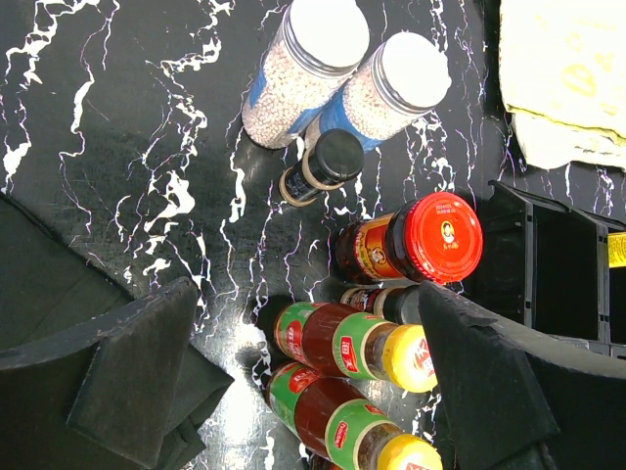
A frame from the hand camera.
Where along the depth axis is the spot at pixel (586,167), counting from the camera?
=> 0.563 m
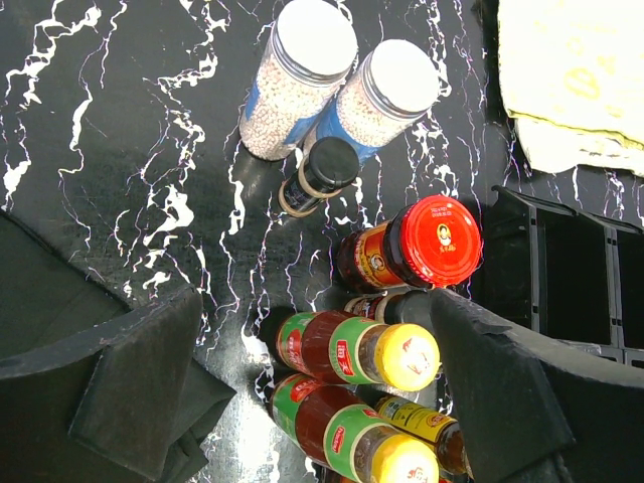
Where along the depth axis is the spot at pixel (276,178), counting from the camera?
=> 0.390 m
